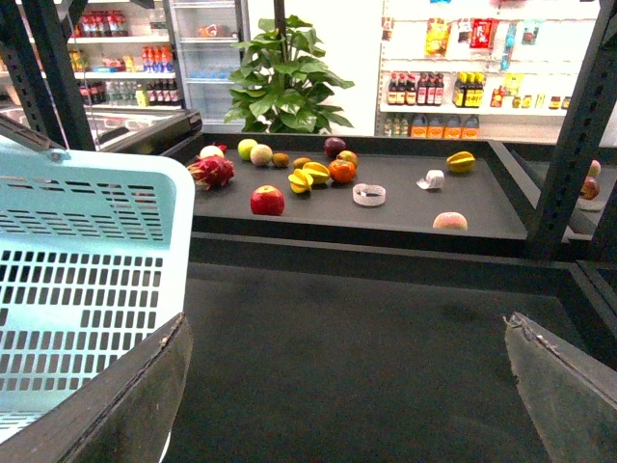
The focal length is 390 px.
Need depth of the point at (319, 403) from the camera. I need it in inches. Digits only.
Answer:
22.7
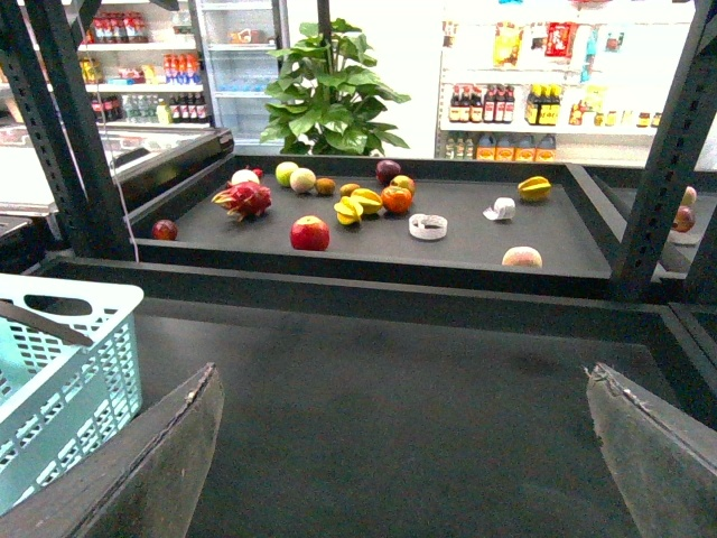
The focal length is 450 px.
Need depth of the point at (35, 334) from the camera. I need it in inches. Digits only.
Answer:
24.6
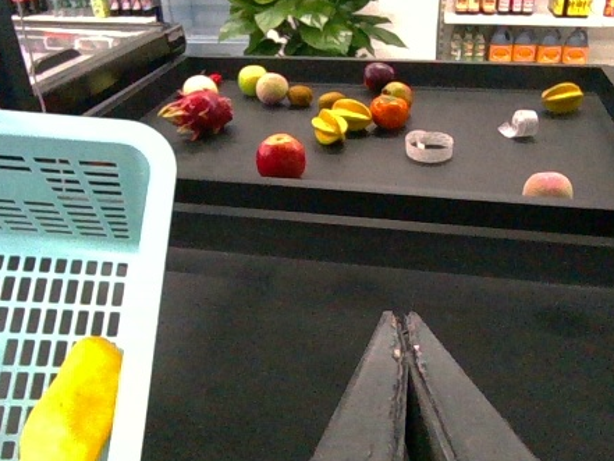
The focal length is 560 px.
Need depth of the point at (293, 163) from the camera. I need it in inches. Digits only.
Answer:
41.3
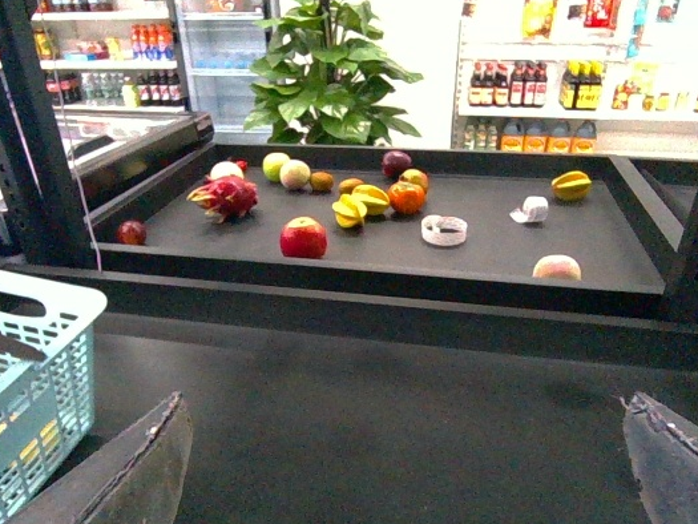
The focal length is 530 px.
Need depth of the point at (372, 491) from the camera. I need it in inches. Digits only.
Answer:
23.3
